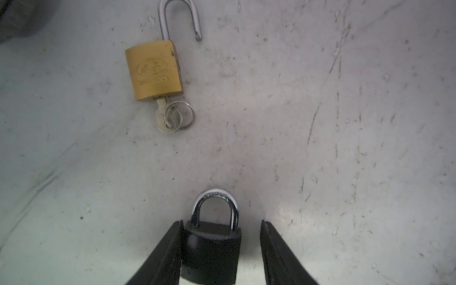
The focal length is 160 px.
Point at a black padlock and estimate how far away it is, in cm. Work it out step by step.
Position in the image: (211, 241)
Edge pixels: (183, 233), (240, 240)
Span in the image = sqrt((240 - 183)**2 + (240 - 233)**2) = 57 px
Real span ~ 3.1 cm
Distance from the camera = focal length * real span / span in the image = 160 * 3.1 / 57 = 8.7 cm
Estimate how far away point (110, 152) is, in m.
0.096
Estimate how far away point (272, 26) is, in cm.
8.5
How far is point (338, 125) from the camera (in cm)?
8.9
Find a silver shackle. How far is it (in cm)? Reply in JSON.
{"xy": [219, 193], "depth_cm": 9.6}
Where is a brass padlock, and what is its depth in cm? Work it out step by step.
Position in the image: (152, 61)
Edge pixels: (129, 73), (178, 63)
Span in the image = sqrt((178 - 129)**2 + (73 - 63)**2) = 50 px
Real span ~ 2.5 cm
Distance from the camera = focal length * real span / span in the image = 160 * 2.5 / 50 = 8.0 cm
